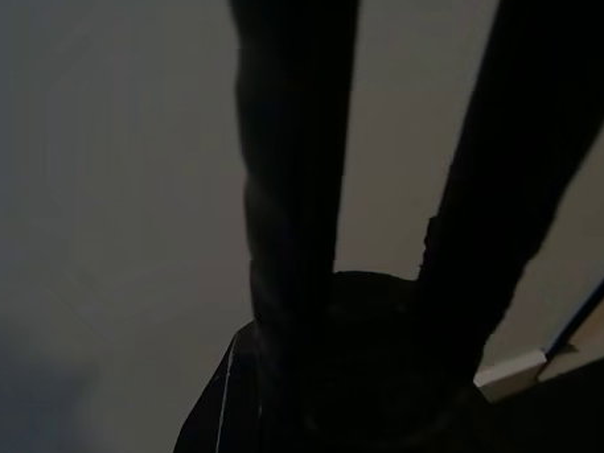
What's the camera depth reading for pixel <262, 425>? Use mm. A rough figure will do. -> 71
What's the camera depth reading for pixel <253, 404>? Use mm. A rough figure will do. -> 75
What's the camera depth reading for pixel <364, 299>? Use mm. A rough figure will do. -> 69
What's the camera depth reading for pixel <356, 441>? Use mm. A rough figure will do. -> 61
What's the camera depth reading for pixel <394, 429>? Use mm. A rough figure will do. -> 61
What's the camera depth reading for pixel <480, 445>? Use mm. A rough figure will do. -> 70
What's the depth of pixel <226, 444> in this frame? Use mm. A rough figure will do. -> 70
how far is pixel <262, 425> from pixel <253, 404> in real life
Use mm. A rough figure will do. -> 5
